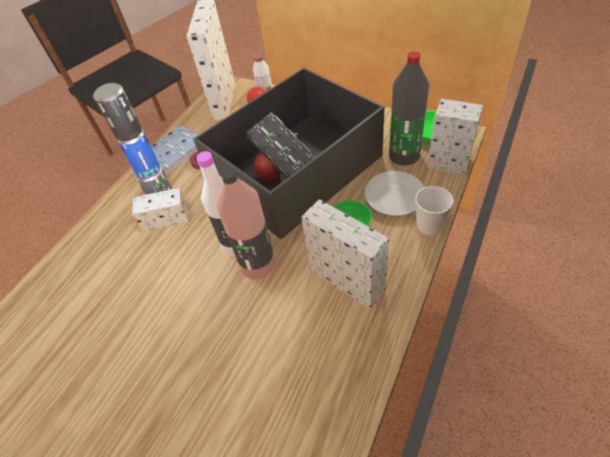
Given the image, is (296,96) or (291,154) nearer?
(291,154)

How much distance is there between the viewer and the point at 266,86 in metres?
1.484

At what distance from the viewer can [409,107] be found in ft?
3.622

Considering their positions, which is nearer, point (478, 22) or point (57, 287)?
point (57, 287)

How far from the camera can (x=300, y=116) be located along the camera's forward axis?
4.610ft

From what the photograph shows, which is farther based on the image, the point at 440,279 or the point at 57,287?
the point at 440,279

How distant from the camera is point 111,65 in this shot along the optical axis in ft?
7.705

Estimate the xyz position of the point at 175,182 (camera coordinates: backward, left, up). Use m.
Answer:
(-1.309, 0.375, 0.134)

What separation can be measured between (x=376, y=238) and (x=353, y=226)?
5.3 cm

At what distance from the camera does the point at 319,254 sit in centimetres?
98.0

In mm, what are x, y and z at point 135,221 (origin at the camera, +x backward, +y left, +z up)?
(-1230, 463, 20)

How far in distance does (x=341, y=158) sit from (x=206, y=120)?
562 millimetres

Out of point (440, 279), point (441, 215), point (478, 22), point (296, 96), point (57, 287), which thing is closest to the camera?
point (441, 215)

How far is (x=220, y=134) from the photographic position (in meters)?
1.208

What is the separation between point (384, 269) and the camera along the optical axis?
93.5 centimetres

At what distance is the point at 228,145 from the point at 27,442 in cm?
81.7

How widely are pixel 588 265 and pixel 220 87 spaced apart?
1616 millimetres

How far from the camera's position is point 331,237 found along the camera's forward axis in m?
0.890

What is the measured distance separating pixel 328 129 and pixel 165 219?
0.557 meters

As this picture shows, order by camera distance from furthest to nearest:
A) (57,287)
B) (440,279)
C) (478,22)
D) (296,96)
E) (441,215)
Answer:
(440,279) → (478,22) → (296,96) → (57,287) → (441,215)

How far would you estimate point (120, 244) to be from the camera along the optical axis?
1.184m

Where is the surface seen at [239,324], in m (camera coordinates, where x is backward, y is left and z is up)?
(-1.004, 0.147, -0.213)

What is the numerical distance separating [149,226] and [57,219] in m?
1.436
